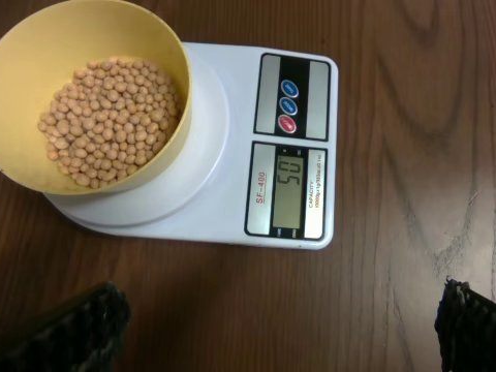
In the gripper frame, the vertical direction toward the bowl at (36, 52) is up.
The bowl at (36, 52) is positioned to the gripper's left.
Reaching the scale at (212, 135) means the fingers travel 50 millimetres to the left, 1 millimetre up and 152 millimetres forward.
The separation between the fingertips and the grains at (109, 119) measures 183 millimetres.
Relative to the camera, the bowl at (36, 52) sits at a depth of 205 millimetres.
